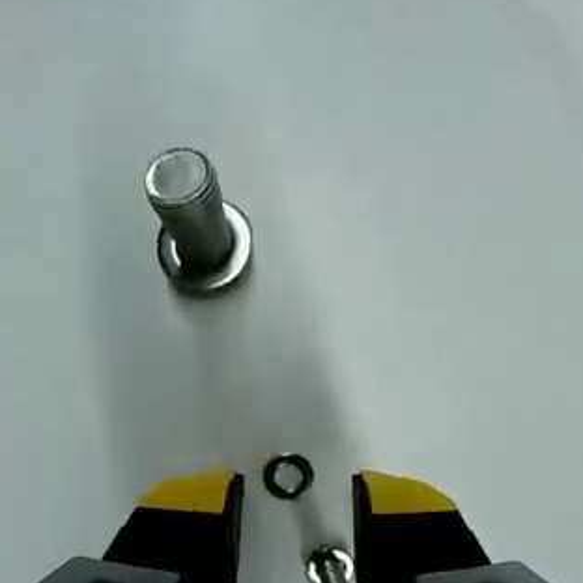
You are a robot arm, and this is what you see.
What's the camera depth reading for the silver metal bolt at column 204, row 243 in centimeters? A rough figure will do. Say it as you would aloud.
Twelve centimetres

